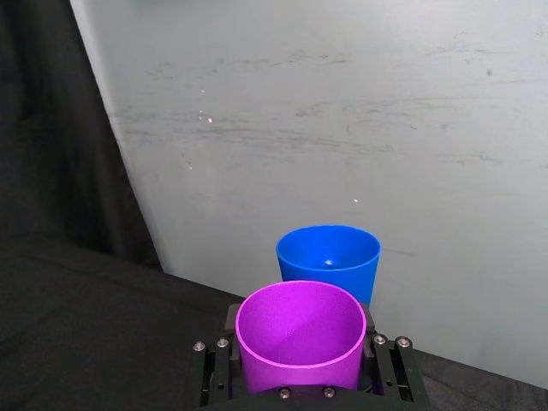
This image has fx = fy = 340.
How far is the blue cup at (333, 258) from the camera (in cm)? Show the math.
True size ≈ 5.9 cm
Edges: (278, 241), (376, 271)
Apparent size = √((376 - 278)² + (271 - 241)²) = 102 px
Distance from the camera = focal length × true size / apparent size = 340 × 5.9 / 102 = 19.7 cm
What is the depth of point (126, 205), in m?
0.881
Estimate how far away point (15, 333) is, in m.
0.422
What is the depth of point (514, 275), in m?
0.522
